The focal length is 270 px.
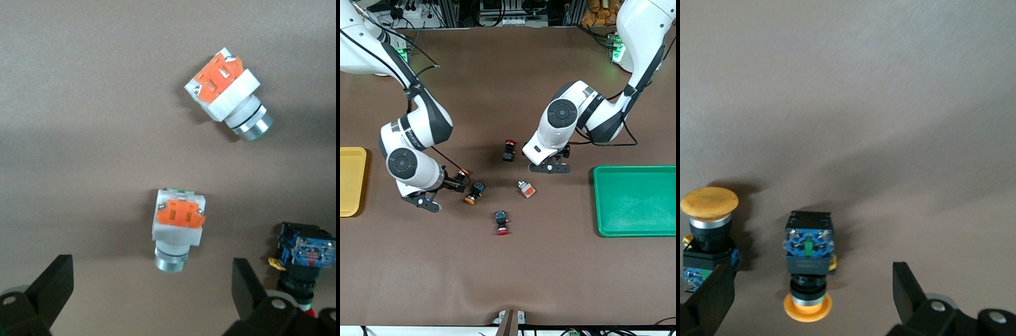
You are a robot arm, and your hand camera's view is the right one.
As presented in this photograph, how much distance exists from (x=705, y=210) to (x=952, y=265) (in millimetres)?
206

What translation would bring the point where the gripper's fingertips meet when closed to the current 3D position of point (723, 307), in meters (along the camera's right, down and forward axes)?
(-0.041, 0.009, -0.033)

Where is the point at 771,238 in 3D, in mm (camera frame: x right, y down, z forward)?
(-65, 59, 224)

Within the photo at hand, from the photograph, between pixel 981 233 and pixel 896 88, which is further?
pixel 981 233

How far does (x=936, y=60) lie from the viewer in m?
0.189

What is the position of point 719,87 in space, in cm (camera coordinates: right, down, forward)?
(-9.1, -5.7, 18.5)

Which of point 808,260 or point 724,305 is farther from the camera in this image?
point 808,260

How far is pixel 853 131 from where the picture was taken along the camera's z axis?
20.0 centimetres

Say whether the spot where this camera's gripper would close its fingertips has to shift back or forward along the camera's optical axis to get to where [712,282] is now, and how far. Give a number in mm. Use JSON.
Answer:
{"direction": "back", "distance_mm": 40}

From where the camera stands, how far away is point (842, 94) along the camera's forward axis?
192 millimetres

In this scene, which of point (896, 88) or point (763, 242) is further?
point (763, 242)

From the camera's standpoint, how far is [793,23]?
0.176 m

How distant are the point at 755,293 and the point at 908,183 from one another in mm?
168

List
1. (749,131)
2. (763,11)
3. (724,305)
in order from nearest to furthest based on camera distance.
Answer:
(724,305), (763,11), (749,131)

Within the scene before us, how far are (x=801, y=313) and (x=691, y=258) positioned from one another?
0.095m

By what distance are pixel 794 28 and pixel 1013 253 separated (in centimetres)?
25.0

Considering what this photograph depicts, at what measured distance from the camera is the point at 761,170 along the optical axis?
0.206 m

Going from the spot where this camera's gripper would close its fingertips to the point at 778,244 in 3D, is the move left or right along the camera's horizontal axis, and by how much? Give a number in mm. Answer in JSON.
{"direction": "left", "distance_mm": 38}

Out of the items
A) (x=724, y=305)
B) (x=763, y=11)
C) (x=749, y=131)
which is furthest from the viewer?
(x=749, y=131)

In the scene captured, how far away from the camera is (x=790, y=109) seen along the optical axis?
0.632ft

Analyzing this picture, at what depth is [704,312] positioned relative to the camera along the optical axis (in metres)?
0.111

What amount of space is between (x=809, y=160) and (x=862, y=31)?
97 millimetres

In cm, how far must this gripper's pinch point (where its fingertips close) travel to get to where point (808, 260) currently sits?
3.6

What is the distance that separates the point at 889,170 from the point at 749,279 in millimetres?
156

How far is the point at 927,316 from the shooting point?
10.0cm

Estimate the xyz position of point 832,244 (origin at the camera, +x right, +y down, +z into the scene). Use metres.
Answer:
(-0.012, 0.056, 0.198)

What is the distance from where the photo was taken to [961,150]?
0.209 m
